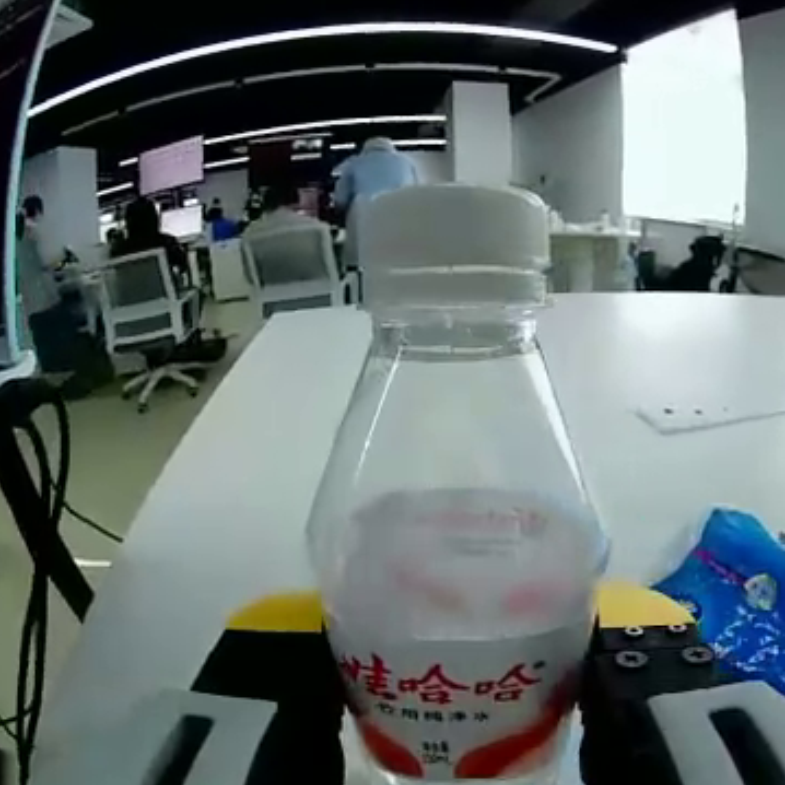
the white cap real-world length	0.03 meters
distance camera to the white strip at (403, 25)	2.93 meters
